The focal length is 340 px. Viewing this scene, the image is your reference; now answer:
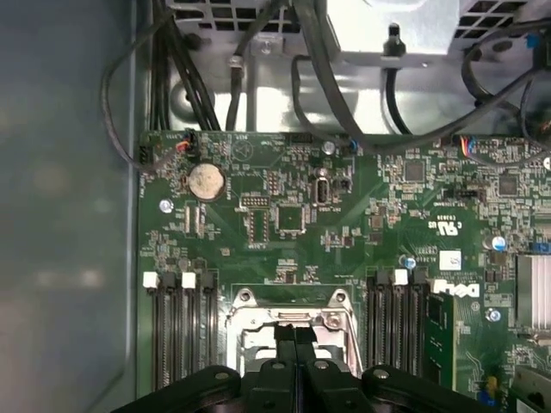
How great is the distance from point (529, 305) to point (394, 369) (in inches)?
5.44

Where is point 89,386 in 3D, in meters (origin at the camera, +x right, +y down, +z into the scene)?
(-0.084, 0.079, 0.151)

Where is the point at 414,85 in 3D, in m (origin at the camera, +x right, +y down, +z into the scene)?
(0.090, -0.081, 0.220)

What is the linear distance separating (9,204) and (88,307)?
6.6 centimetres

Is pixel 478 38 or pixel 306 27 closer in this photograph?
pixel 306 27

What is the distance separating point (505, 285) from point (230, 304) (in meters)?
0.168

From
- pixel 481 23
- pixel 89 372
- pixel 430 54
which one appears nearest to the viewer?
pixel 430 54

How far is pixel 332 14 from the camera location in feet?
0.398

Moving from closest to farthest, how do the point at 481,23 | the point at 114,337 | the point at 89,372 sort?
the point at 89,372 → the point at 114,337 → the point at 481,23

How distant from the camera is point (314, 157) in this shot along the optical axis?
0.670ft

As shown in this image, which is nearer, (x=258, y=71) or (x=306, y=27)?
(x=306, y=27)

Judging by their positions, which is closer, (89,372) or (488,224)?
(89,372)

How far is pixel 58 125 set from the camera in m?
0.127

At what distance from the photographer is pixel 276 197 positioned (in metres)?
0.203

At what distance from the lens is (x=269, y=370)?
111 mm

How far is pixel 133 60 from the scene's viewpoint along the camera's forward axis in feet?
0.634

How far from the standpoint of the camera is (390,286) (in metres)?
0.198

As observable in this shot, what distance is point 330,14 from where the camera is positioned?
121 mm

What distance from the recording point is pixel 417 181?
0.206 m

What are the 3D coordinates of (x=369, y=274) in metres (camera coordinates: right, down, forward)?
(0.057, 0.038, 0.204)

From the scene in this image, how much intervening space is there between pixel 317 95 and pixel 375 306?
136mm

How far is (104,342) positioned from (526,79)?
26.4 centimetres

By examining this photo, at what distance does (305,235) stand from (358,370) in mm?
84
